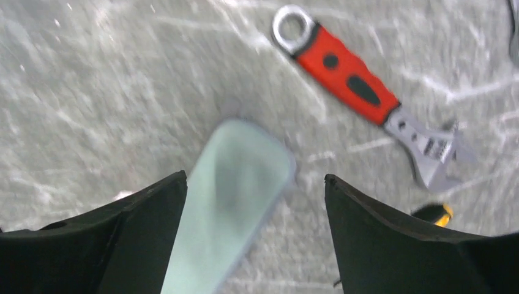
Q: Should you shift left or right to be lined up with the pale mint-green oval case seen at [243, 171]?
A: Left.
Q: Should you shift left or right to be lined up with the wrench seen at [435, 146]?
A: Right.
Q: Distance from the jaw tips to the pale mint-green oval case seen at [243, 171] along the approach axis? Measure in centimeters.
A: 5.1 cm from the fingertips.
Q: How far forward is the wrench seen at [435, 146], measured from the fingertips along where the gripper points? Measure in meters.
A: 0.086 m in the pointing direction.
